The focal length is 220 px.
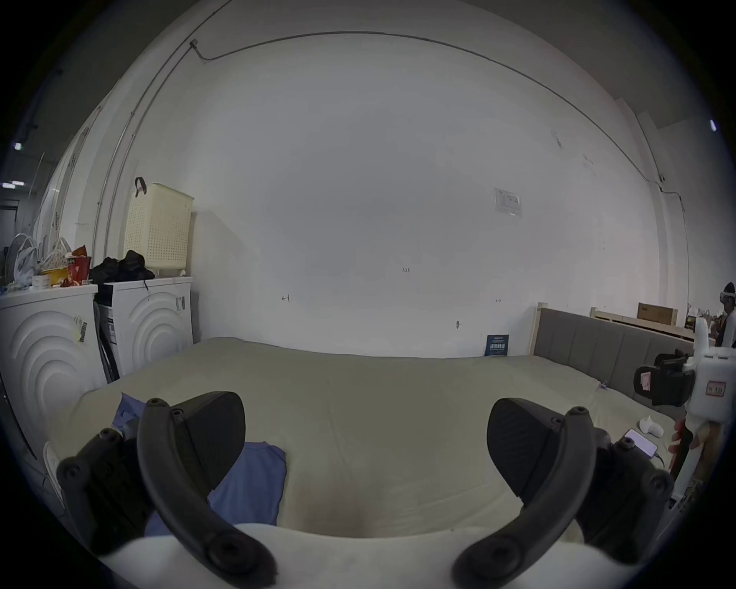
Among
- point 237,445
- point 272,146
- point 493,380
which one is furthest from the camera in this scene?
point 272,146

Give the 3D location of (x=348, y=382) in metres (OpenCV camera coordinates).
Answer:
(-0.077, 0.338, 0.799)

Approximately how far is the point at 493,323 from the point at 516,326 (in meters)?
0.200

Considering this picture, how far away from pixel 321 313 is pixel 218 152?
134.1 cm

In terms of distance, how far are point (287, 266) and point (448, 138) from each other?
1294 mm

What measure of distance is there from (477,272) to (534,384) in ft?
2.327

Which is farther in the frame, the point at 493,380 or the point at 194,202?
the point at 194,202

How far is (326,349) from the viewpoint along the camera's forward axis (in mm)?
1182

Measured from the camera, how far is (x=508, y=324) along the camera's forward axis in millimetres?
1220

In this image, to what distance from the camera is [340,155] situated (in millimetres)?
1100

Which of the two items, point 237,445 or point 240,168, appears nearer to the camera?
point 237,445

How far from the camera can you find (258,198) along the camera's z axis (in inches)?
43.33

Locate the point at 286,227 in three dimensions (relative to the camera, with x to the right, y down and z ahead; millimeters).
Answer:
(-455, -377, 1124)

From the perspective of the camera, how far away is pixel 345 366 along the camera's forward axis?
0.967 meters

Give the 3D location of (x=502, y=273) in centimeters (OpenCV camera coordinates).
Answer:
(83.6, -13.7, 119.5)

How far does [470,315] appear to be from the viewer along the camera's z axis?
120.5 centimetres

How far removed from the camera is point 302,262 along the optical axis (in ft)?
3.751

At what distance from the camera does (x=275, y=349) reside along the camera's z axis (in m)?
1.068

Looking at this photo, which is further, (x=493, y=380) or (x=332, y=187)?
(x=332, y=187)

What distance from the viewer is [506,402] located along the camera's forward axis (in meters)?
0.074

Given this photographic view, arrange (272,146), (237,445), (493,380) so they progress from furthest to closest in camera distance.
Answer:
1. (272,146)
2. (493,380)
3. (237,445)

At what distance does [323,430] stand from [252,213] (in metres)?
1.177

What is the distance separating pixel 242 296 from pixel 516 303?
5.586 feet
